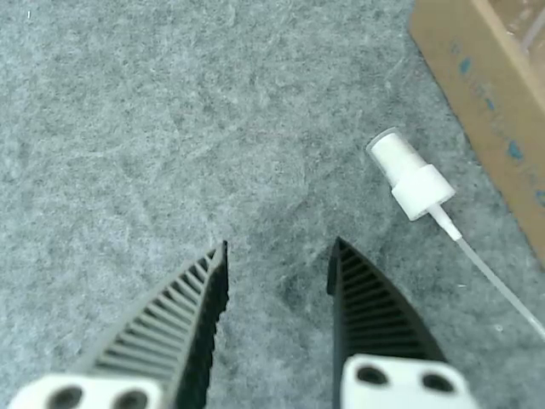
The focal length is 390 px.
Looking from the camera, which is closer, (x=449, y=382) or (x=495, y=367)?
(x=449, y=382)

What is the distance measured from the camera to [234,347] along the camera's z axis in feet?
0.535

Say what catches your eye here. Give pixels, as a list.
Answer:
- box wall [481, 94]

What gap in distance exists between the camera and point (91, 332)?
0.549ft

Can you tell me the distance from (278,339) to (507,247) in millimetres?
107

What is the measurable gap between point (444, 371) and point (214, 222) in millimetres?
116

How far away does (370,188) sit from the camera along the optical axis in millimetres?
175

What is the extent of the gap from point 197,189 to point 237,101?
0.153 ft

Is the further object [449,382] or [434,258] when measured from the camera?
[434,258]

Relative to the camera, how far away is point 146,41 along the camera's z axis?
19.5 centimetres

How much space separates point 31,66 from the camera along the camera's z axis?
7.73 inches

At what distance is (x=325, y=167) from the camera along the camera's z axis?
7.00 inches

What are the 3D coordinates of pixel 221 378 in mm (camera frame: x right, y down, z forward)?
(-19, 73, 161)

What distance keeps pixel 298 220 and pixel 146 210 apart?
70mm

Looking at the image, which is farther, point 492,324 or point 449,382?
point 492,324

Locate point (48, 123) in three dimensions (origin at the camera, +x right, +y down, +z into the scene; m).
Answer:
(-0.106, -0.039, 0.189)

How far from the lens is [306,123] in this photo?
182 mm

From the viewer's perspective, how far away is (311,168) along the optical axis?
178 mm
